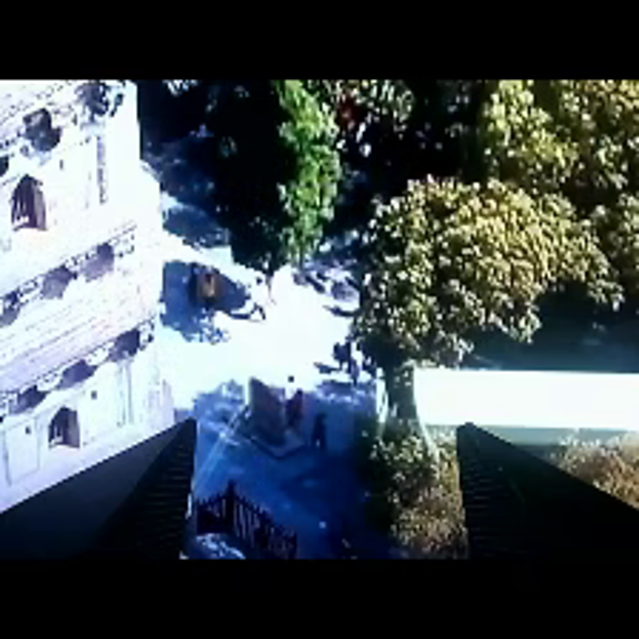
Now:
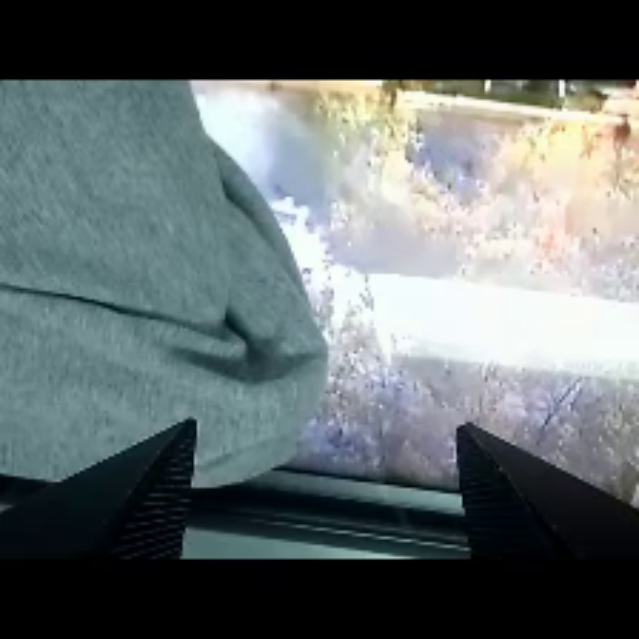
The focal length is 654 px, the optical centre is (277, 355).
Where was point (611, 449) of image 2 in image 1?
out of view
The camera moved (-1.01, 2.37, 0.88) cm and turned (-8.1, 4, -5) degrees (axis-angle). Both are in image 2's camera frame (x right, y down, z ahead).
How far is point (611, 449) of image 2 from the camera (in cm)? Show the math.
Match in image 1: out of view, so can't triangulate
Depth by eye ≈ 34.8 cm
